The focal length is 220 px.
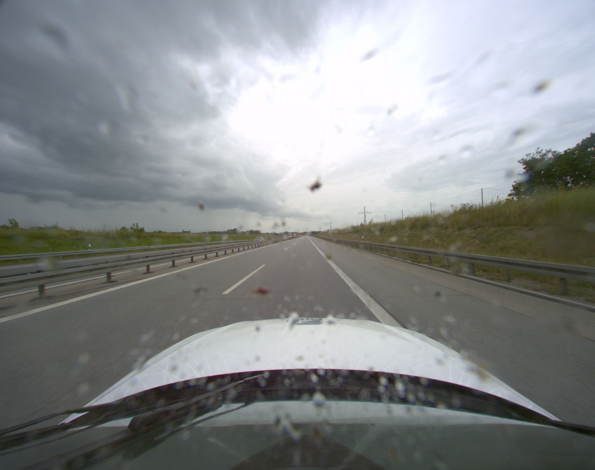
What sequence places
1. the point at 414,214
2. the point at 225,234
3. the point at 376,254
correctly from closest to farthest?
the point at 376,254 < the point at 414,214 < the point at 225,234

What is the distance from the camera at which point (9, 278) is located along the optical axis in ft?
18.5

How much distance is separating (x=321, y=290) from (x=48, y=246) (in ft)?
89.8

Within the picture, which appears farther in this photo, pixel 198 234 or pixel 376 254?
pixel 198 234

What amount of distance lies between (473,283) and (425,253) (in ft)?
13.4

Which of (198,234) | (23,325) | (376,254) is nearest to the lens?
(23,325)

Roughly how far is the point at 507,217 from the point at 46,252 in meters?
32.5

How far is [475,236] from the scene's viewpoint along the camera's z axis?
10646 millimetres

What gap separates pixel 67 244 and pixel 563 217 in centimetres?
3522

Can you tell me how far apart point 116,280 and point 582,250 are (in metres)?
15.3

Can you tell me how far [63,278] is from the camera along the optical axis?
6.29 metres

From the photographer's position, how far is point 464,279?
7.20 m

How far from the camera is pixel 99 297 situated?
5786 millimetres

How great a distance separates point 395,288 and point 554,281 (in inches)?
150

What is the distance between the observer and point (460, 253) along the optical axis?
993cm

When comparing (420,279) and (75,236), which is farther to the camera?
(75,236)

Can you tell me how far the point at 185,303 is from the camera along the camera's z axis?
510 centimetres

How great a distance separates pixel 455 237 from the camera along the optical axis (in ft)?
39.5

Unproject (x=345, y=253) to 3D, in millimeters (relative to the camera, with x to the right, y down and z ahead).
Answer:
(3493, 1592, 17697)

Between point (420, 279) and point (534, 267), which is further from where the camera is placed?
point (420, 279)

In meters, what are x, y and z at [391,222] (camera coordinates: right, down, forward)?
(10.14, -1.25, 24.98)

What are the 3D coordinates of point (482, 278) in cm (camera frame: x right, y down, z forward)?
(562, 139, 692)

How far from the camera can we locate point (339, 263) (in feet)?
39.6
